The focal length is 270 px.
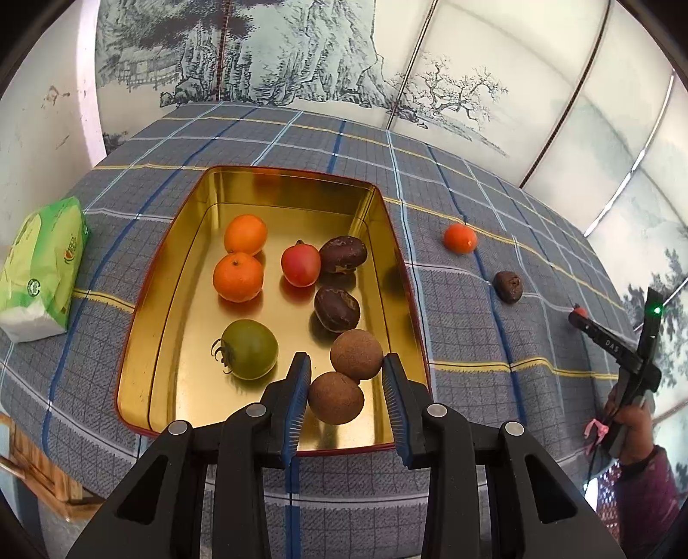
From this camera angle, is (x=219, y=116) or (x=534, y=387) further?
(x=219, y=116)

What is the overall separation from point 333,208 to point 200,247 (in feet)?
0.473

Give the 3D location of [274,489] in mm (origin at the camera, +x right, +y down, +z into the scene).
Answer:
(-43, 122, 125)

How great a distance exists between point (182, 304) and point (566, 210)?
118.3 cm

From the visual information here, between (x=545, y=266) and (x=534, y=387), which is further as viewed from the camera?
(x=545, y=266)

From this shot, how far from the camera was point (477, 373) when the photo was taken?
8.28 inches

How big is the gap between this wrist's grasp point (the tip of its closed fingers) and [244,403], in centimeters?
8.0

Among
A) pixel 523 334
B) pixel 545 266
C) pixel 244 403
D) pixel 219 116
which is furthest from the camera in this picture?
pixel 219 116

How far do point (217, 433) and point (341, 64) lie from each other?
2.467 feet

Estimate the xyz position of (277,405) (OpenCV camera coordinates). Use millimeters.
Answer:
(-22, 38, 80)

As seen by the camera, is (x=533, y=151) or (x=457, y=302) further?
(x=533, y=151)

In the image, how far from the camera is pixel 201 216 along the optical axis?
8.84 inches

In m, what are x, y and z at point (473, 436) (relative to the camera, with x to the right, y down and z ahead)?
(0.040, 0.045, 0.067)

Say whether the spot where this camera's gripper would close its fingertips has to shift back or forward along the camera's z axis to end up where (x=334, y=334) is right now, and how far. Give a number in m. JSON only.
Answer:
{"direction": "forward", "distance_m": 0.072}

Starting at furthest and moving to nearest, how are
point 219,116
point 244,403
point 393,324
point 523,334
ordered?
point 219,116
point 523,334
point 393,324
point 244,403

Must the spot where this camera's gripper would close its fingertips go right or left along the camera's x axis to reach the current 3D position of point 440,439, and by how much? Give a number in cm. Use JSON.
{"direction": "right", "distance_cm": 2.8}

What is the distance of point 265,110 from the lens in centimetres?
47.4

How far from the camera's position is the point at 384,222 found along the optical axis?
0.761 ft

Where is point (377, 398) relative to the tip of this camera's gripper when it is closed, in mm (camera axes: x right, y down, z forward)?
(23, 43, 49)

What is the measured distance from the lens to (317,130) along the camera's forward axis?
442mm

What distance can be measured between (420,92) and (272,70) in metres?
0.396

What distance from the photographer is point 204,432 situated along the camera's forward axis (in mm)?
68

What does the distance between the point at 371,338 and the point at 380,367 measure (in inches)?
0.55

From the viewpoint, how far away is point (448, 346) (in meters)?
0.222

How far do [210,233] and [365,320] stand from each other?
6.65 inches

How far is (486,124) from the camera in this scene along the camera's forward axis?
22.78 inches

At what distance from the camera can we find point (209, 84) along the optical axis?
484 millimetres
